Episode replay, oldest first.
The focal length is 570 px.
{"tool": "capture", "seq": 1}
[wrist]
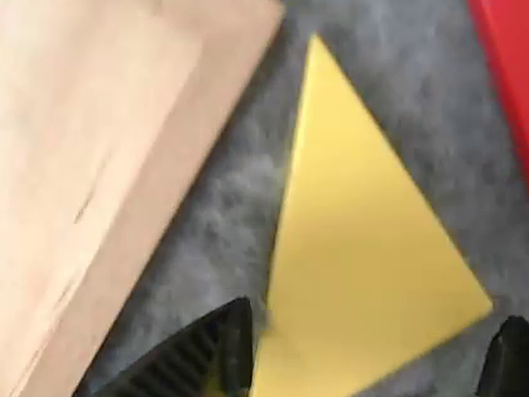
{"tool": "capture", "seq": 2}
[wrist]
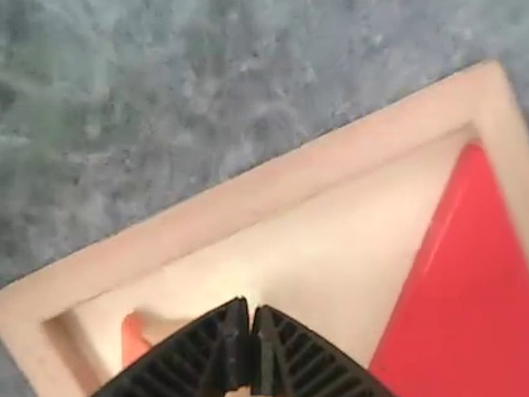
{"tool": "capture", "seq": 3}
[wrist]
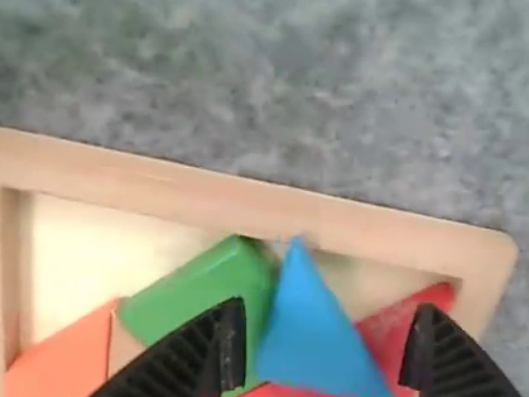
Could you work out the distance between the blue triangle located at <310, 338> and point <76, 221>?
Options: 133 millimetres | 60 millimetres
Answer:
60 millimetres
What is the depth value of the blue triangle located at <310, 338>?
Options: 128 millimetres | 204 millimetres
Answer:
128 millimetres
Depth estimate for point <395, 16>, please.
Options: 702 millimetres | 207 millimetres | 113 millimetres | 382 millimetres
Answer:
113 millimetres
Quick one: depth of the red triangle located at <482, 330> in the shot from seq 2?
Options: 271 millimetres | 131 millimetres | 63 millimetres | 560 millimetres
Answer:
131 millimetres
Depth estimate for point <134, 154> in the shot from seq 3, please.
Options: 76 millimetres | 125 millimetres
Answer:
125 millimetres
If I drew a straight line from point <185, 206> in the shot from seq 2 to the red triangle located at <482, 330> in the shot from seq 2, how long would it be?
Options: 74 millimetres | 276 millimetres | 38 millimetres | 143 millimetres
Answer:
74 millimetres
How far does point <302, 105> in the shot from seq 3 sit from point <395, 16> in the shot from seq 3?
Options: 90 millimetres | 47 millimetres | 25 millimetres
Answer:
25 millimetres
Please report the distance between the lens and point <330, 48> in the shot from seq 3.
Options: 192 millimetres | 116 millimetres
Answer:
116 millimetres
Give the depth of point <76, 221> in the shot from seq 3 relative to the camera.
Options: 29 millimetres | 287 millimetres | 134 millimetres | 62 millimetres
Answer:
134 millimetres
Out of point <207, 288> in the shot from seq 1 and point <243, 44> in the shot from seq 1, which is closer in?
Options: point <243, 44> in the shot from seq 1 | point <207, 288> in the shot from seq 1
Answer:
point <243, 44> in the shot from seq 1
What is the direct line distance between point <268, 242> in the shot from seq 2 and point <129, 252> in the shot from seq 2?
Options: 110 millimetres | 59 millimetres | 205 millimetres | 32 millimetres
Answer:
32 millimetres
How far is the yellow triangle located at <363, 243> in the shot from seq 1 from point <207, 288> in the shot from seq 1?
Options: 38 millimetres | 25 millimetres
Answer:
38 millimetres
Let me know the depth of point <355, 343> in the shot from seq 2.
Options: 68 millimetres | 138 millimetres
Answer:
138 millimetres
